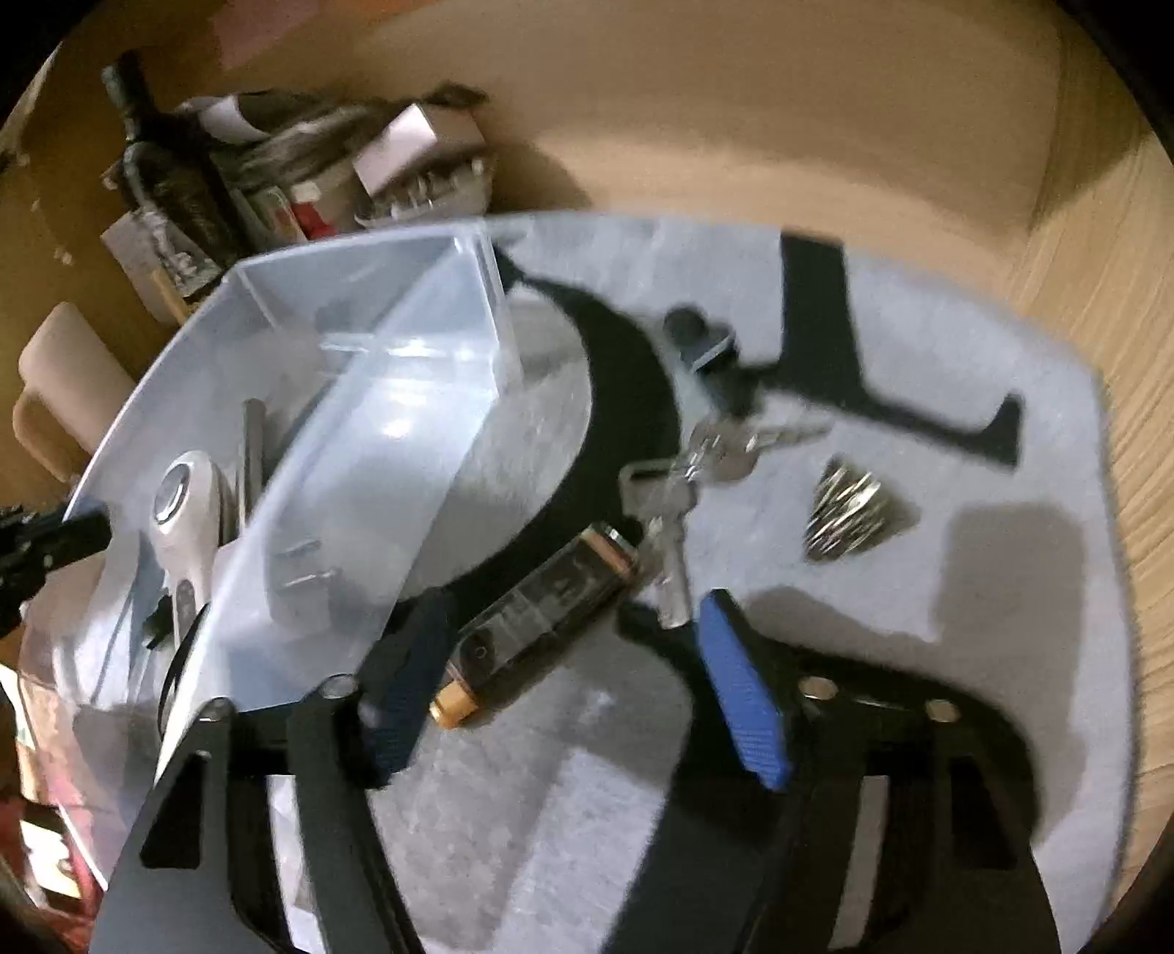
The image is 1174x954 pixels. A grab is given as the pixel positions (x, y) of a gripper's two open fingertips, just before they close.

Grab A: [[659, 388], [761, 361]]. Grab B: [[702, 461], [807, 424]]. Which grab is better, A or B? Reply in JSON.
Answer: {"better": "A", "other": "misses"}

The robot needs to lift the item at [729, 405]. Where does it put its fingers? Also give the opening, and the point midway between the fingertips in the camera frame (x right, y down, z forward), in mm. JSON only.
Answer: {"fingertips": [[660, 375], [743, 347]], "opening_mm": 42, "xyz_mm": [54, -54, 182]}

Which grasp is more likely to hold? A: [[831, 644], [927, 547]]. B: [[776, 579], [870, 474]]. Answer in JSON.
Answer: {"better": "B", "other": "misses"}

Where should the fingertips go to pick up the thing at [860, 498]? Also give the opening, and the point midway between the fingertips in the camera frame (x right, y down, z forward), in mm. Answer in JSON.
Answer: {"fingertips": [[783, 464], [900, 561]], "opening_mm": 56, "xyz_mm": [93, 8, 138]}

